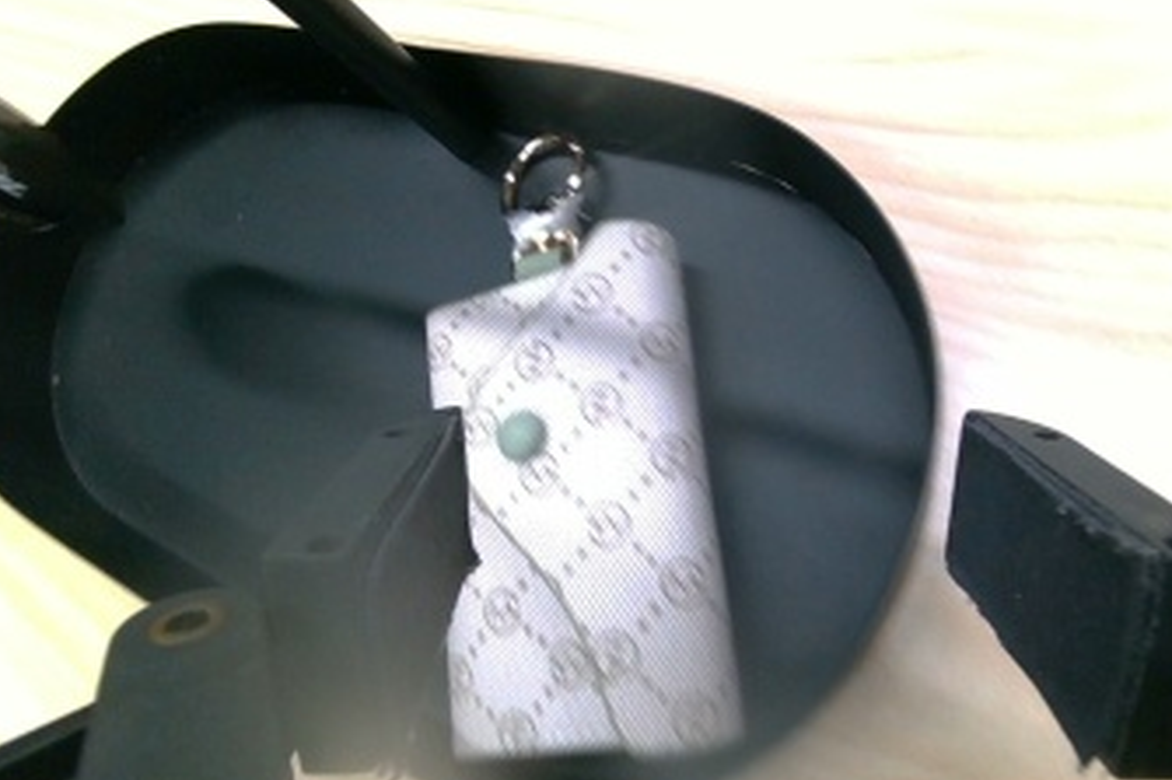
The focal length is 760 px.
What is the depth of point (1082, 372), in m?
0.15
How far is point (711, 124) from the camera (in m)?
0.17
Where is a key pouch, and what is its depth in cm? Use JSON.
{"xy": [592, 494], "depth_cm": 15.9}
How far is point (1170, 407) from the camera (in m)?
0.14
